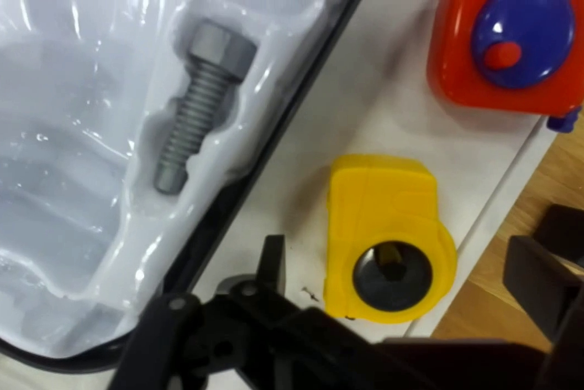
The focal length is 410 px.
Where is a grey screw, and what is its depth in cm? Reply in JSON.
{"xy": [222, 51], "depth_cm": 11.5}
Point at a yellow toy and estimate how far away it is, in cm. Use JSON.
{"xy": [391, 252], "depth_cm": 14.7}
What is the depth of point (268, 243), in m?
0.146
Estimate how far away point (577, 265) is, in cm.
26.4
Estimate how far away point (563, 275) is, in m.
0.127
